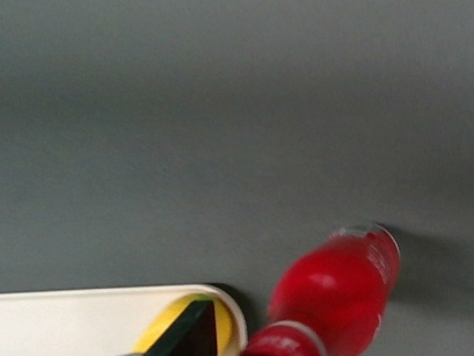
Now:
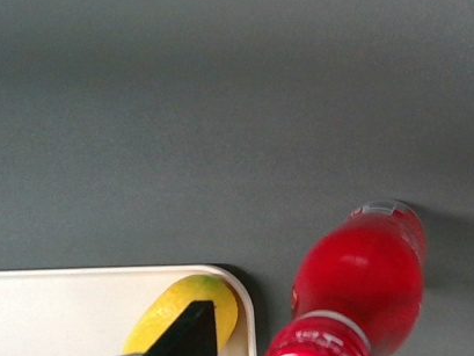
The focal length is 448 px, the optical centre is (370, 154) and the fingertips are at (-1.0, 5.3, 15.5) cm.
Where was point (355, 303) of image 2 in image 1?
[316, 314]
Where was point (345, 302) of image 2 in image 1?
[307, 313]
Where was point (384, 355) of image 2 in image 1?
out of view
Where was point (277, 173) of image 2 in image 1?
[266, 200]
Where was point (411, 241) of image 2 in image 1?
[378, 261]
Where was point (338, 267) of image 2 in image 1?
[306, 283]
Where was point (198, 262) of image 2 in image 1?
[195, 282]
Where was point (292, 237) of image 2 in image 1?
[281, 258]
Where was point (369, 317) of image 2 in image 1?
[327, 327]
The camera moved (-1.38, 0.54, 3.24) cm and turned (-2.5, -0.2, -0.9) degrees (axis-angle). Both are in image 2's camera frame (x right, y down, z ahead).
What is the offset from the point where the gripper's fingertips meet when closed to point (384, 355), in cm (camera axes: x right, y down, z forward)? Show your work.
In image 1: out of view, so can't triangulate
Depth by eye ≈ 15.0 cm
Right of the camera = (x − centre x) × depth / focal length = (384 − 370) × 15.0 / 448 = 0.5 cm
Down from the camera = (y − centre y) × depth / focal length = (355 − 154) × 15.0 / 448 = 6.7 cm
Offset = (right, down, depth) − fingertips = (0.5, 6.7, 15.0) − (-1.0, 5.3, 15.5) = (1.5, 1.4, -0.5) cm
Between the fingers? maybe
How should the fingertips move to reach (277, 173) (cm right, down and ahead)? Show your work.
In image 1: (266, 200)
Lens distortion: small
Without the rotation = (266, 200) rotated by (2.5, 0.2, 0.9) degrees = (267, 179)
Shift in x = 267 − 277 = -10 px
Pixels from centre = 267 − 370 = -103 px
Depth = (focal length × move right − pixels from centre × move ahead) / shift = (448 × (-1.38) − (-103) × 3.24) / (-10) = (-618.24 − (-333.72)) / (-10) = -284.52 / (-10) = 28.5 cm
Right of the camera = (x − centre x) × depth / focal length = (277 − 370) × 28.5 / 448 = -5.9 cm
Down from the camera = (y − centre y) × depth / focal length = (173 − 154) × 28.5 / 448 = 1.2 cm
Offset = (right, down, depth) − fingertips = (-5.9, 1.2, 28.5) − (-1.0, 5.3, 15.5) = (-4.9, -4.1, 13.0) cm
Between the fingers? no
